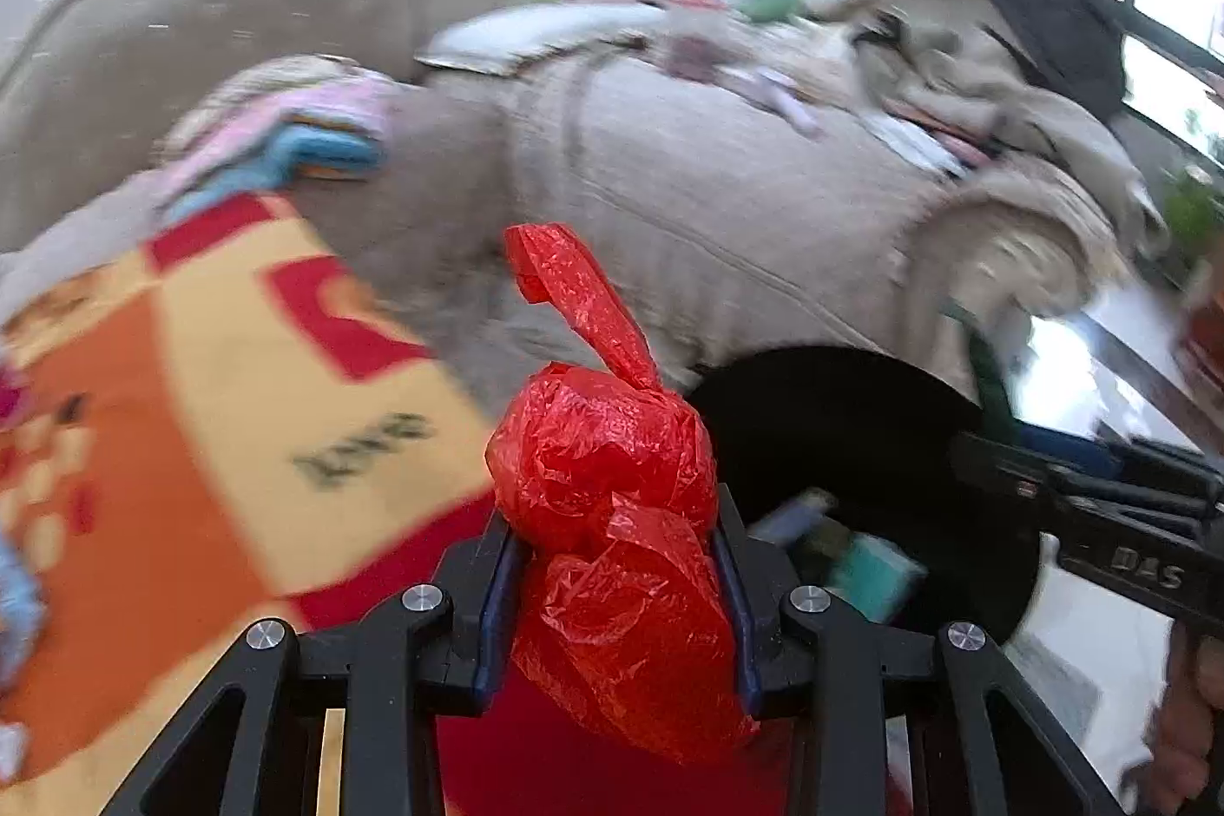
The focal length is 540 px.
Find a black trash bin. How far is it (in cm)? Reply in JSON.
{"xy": [848, 465], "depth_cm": 30.7}
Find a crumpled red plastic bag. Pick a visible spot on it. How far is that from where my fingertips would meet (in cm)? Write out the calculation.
Where the fingertips would meet: at (612, 511), depth ~ 13.1 cm
Crumpled red plastic bag: at (614, 500), depth ~ 9.1 cm
Ahead = object depth - fingertip depth = 9.1 - 13.1 = -4.0 cm
Right of the fingertips ~ 0.0 cm
Down from the fingertips ~ -1.3 cm
Straight-line distance = sqrt(ahead**2 + right**2 + down**2) = sqrt((-4.0)**2 + 0.0**2 + (-1.3)**2) = 4.2 cm
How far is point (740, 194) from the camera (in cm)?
72.0
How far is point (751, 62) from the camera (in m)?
0.97
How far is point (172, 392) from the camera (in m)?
0.22
